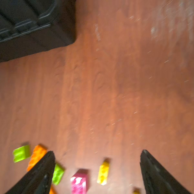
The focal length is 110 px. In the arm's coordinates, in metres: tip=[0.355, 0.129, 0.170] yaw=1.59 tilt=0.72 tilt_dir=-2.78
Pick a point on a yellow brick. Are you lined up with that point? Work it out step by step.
Yellow brick: at (103, 173)
Where the gripper would land if it went straight down: (119, 134)
Error right in the image ≈ -0.034 m
Error up in the image ≈ -0.074 m
Image right, in the arm's axes = (cos(yaw), sin(yaw)) = (cos(1.59), sin(1.59)) = (-0.019, 1.000)
Image up, in the arm's axes = (-sin(yaw), cos(yaw)) = (-1.000, -0.019)
Move = error right * image right + error up * image up = -0.034 * (-0.019, 1.000) + (-0.074) * (-1.000, -0.019) = (0.075, -0.033) m
Goal = tip + move = (0.355, 0.129) + (0.075, -0.033) = (0.430, 0.096) m
Length of the move = sqrt(0.075^2 + (-0.033)^2) = 0.082 m
Lined up (within 0.02 m)? 0.082 >= 0.02, so no
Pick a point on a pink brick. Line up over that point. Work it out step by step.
Pink brick: at (79, 182)
Where the gripper would land if it went straight down: (119, 134)
Error right in the image ≈ -0.086 m
Error up in the image ≈ -0.094 m
Image right, in the arm's axes = (cos(yaw), sin(yaw)) = (cos(1.59), sin(1.59)) = (-0.019, 1.000)
Image up, in the arm's axes = (-sin(yaw), cos(yaw)) = (-1.000, -0.019)
Move = error right * image right + error up * image up = -0.086 * (-0.019, 1.000) + (-0.094) * (-1.000, -0.019) = (0.096, -0.084) m
Goal = tip + move = (0.355, 0.129) + (0.096, -0.084) = (0.451, 0.045) m
Length of the move = sqrt(0.096^2 + (-0.084)^2) = 0.128 m
Lined up before the move (within 0.02 m)? 0.128 >= 0.02, so no
